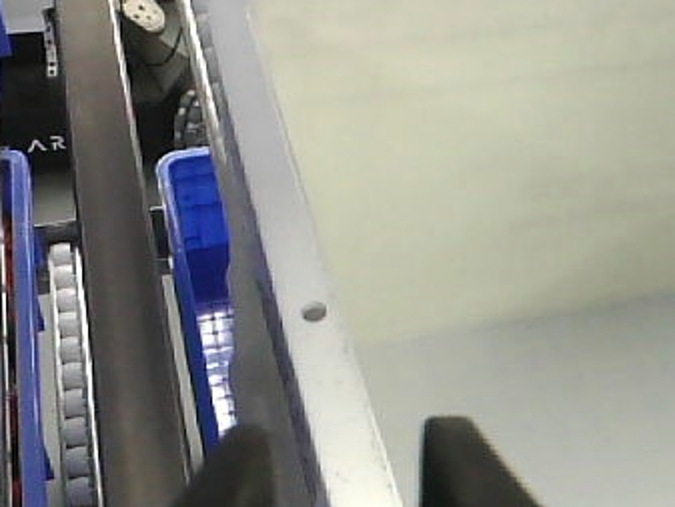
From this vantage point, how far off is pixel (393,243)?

About 0.442m

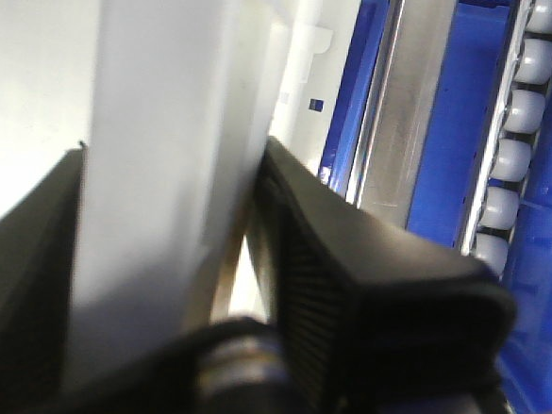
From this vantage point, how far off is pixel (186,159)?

About 0.078m

